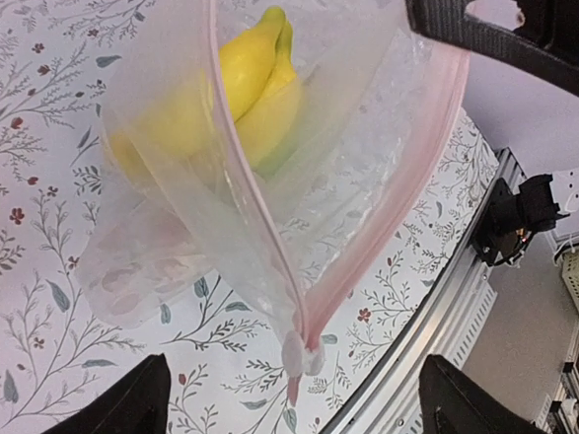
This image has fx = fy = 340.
the surface at <457, 391> → the surface at <206, 402> length - 11.3 inches.
greater camera distance (the surface at <366, 333>, the surface at <206, 402>) - The surface at <366, 333>.
dist the surface at <473, 259> to the surface at <568, 50> - 18.9 inches.
